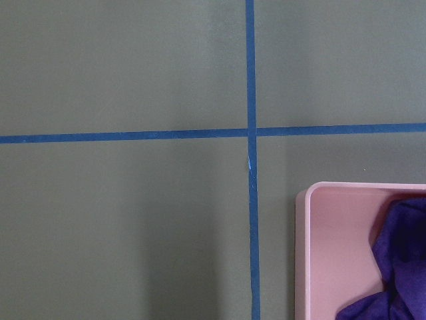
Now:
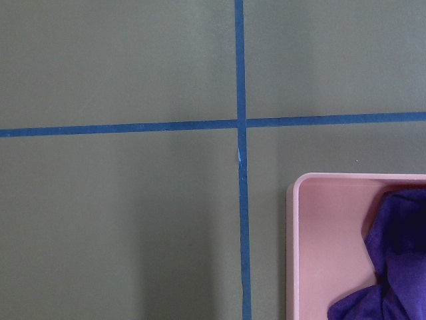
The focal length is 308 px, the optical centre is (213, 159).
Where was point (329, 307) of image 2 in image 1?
[337, 313]
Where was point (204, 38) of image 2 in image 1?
[215, 49]
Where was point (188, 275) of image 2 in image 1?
[199, 280]
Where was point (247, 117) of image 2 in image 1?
[257, 126]
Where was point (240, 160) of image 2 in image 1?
[250, 168]
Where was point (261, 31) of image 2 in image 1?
[271, 43]
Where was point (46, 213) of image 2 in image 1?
[59, 217]
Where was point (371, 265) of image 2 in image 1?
[378, 272]
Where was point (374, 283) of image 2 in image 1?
[381, 290]
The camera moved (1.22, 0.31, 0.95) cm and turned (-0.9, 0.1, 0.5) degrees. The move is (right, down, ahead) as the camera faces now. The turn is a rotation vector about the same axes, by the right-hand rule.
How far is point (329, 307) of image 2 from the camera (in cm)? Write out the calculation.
Same point in image 1: (337, 313)
Lens distortion: small
Corrected for the turn = (337, 313) rotated by (0.9, -0.1, -0.5) degrees = (337, 306)
Parallax in x = 337 - 329 = 8 px, too small to triangulate
Estimated depth: about 33.7 cm
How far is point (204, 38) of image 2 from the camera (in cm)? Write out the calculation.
Same point in image 1: (215, 49)
Lens distortion: small
Corrected for the turn = (215, 49) rotated by (0.9, -0.1, -0.5) degrees = (213, 44)
Parallax in x = 213 - 204 = 9 px, too small to triangulate
Estimated depth: about 37.0 cm
